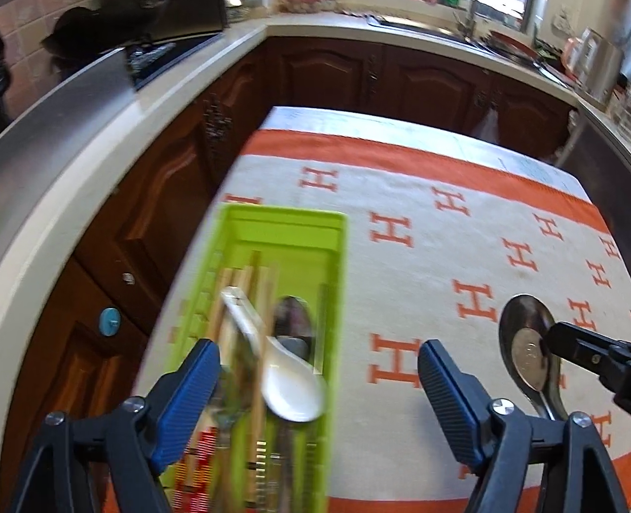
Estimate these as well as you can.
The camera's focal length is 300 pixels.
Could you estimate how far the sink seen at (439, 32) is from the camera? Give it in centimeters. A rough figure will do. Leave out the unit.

88

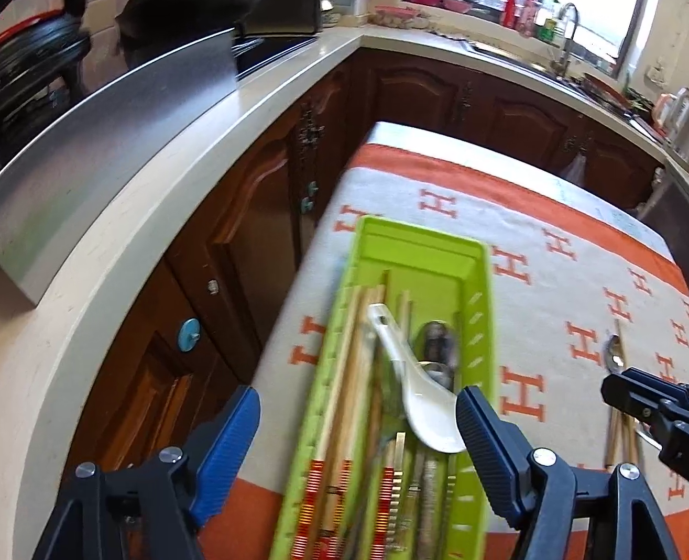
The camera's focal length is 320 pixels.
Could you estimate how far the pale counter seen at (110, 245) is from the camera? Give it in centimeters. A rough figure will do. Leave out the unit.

18

